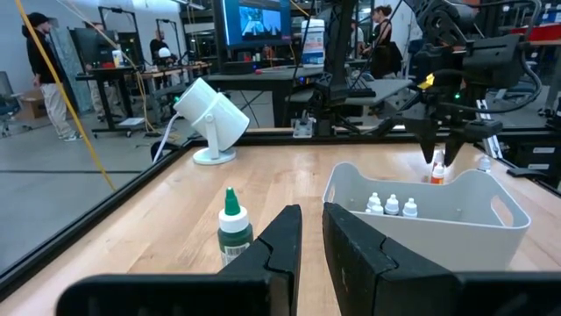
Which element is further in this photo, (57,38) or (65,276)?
(57,38)

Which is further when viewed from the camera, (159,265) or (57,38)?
(57,38)

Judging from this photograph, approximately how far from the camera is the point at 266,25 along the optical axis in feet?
4.20

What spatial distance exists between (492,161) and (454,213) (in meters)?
0.25

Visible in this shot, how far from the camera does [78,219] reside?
389 millimetres

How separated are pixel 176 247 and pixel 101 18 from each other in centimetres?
352.8

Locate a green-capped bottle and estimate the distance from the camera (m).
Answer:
(233,223), 0.259 m

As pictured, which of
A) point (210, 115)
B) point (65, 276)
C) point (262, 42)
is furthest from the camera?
point (262, 42)

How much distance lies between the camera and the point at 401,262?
2.42 inches

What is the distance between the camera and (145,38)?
3246 millimetres

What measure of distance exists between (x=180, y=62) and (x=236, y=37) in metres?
2.58

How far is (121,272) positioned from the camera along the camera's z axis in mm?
313

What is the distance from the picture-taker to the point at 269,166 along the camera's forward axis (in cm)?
57.0

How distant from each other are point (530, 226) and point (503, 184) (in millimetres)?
126

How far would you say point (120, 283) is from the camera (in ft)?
0.12

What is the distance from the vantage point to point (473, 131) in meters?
0.41

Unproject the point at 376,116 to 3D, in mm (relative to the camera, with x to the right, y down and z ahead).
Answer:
(284, -135, 861)

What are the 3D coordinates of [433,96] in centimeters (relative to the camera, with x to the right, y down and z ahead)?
(23.5, -10.1, 44.1)
